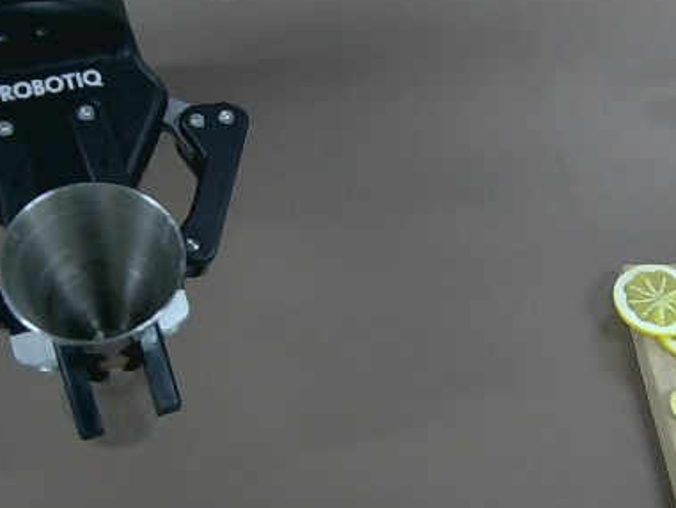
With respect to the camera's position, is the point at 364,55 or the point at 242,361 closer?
the point at 242,361

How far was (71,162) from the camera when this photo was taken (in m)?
0.247

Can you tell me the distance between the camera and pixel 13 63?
0.248 metres

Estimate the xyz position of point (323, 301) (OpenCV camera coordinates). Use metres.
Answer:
(-0.010, 0.032, 0.565)

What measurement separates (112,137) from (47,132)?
1.9 cm

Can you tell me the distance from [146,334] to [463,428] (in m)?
0.326

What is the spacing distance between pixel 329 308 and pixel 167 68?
0.285 m

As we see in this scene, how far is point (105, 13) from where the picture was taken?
24.6 centimetres

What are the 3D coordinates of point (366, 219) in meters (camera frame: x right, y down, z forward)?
(0.021, -0.026, 0.609)

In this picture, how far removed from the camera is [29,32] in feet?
0.789

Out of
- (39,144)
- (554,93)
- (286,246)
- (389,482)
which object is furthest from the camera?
(554,93)

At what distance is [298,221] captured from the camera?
1.995 ft

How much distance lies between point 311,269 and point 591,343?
0.199 m

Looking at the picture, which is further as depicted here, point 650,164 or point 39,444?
point 650,164

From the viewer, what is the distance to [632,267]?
21.83 inches

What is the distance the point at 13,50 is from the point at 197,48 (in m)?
0.499

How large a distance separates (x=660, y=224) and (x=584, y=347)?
0.131 m

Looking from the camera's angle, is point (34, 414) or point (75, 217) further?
point (34, 414)

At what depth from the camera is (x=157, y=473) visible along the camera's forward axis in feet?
1.609

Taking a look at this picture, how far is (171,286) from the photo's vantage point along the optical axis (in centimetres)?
21.0

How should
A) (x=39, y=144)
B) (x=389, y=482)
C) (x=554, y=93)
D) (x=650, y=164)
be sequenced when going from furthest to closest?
(x=554, y=93)
(x=650, y=164)
(x=389, y=482)
(x=39, y=144)

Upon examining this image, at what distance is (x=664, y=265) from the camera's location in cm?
55.2

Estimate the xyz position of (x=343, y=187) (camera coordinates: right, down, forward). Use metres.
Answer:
(0.004, -0.051, 0.629)
